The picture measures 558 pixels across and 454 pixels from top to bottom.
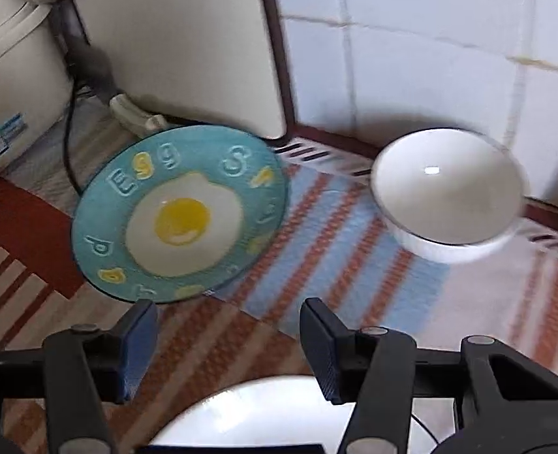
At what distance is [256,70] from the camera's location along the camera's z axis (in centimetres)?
41.3

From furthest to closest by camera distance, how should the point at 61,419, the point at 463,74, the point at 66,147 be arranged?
the point at 66,147 > the point at 463,74 > the point at 61,419

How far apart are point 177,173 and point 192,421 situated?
0.26 meters

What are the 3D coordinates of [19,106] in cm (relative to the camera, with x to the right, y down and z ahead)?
(-30.3, -14.1, 50.0)

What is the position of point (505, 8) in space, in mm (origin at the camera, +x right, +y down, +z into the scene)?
(162, -148, 288)

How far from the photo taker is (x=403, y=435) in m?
0.06

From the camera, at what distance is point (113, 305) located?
15.29 inches

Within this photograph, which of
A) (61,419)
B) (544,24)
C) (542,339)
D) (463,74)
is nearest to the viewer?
(61,419)

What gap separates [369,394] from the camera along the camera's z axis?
7.5 cm

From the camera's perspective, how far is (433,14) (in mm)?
324

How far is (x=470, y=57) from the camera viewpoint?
1.103ft

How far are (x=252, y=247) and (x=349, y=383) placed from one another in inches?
11.63

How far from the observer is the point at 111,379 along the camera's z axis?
0.300 feet

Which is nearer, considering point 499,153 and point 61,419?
point 61,419

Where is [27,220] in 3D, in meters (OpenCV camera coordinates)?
(-0.268, -0.005, 0.472)

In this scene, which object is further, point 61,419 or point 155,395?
point 155,395

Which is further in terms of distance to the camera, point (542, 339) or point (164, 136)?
point (164, 136)

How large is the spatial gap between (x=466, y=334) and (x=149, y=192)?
31.1 cm

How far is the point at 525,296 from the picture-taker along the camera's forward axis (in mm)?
335

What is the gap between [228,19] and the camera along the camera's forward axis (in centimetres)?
38.7

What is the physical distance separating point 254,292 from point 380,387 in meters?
0.30

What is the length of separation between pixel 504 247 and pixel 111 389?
0.35 meters

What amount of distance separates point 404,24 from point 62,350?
347mm
